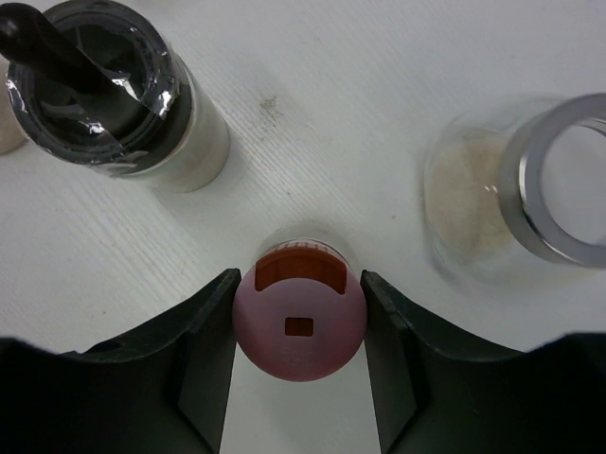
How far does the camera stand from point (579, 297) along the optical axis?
0.247 meters

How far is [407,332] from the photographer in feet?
0.273

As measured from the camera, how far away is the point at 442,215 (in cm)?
24.5

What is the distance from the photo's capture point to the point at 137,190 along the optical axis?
0.793 feet

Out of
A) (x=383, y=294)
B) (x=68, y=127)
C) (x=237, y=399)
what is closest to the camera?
(x=383, y=294)

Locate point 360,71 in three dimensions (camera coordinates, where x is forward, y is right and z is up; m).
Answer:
(0.244, 0.040, 0.102)

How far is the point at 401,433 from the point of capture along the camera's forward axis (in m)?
0.086

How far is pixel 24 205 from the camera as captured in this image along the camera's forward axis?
0.790 feet

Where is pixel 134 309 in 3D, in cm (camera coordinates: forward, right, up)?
(24.2, -10.8, -5.5)

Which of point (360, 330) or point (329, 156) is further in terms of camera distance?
point (329, 156)

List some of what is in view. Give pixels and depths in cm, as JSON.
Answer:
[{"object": "black-capped jar", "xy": [103, 86], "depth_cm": 13.0}, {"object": "silver-rimmed jar", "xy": [473, 203], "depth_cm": 24.5}, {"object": "pink-capped jar", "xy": [300, 331], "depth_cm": 12.1}]

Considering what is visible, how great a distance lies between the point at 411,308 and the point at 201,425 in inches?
2.48

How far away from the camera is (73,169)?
0.241 metres

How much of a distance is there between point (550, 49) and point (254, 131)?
0.675ft

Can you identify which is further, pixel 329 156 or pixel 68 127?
pixel 329 156

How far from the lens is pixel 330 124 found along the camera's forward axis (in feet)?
0.801

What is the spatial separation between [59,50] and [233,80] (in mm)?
145

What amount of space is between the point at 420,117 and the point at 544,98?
8.5 cm
